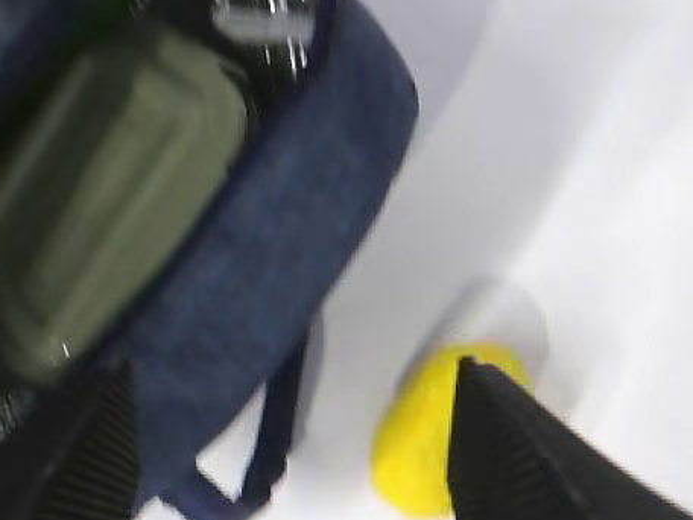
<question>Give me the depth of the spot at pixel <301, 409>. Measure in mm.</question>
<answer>I'd say 303 mm.</answer>
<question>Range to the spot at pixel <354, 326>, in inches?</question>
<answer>Looks like 11.6 in.</answer>
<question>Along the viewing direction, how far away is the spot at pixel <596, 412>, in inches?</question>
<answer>Roughly 10.1 in from the viewpoint.</answer>
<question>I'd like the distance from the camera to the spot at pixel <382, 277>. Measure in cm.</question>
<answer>The depth is 29.3 cm.</answer>
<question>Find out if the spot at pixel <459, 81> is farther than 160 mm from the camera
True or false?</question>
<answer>True</answer>
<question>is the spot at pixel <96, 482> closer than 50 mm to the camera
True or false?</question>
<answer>False</answer>
